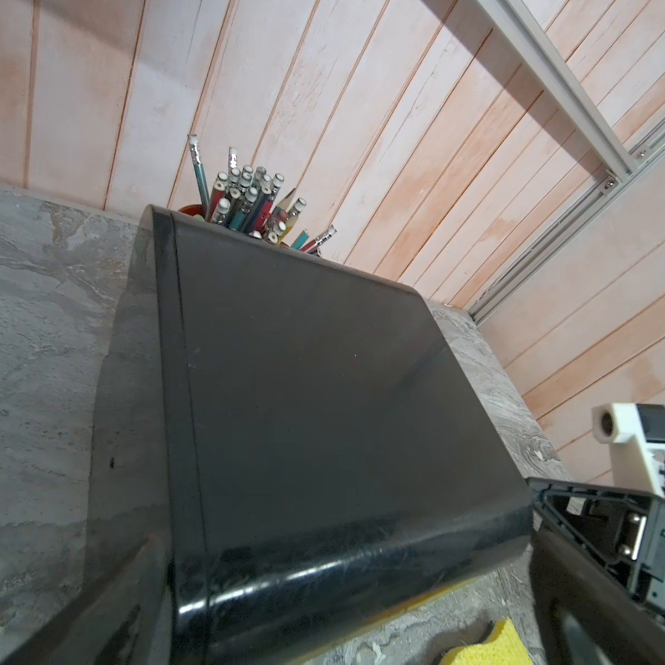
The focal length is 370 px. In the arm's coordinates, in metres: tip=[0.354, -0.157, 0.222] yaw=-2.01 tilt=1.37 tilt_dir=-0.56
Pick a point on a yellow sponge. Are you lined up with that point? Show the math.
Yellow sponge: at (497, 645)
Where the gripper would land, going straight down: (306, 580)
Error right in the picture ≈ 0.272 m
Error up in the picture ≈ 0.047 m, ignoring height (the point only appears below the landing spot because of the viewpoint)
Picture right, in the arm's axes = (cos(yaw), sin(yaw)) = (cos(-2.01), sin(-2.01)) = (-0.425, -0.905)
Picture up, in the arm's axes = (-sin(yaw), cos(yaw)) = (0.905, -0.425)
Move = error right × picture right + error up × picture up = 0.272 × (-0.425, -0.905) + 0.047 × (0.905, -0.425) = (-0.073, -0.266) m
Target = tip + move = (0.354, -0.157) + (-0.073, -0.266) = (0.281, -0.423) m
Distance to move = √((-0.073)² + (-0.266)²) = 0.276 m
Lined up (within 0.02 m)? 0.276 ≥ 0.02, so no
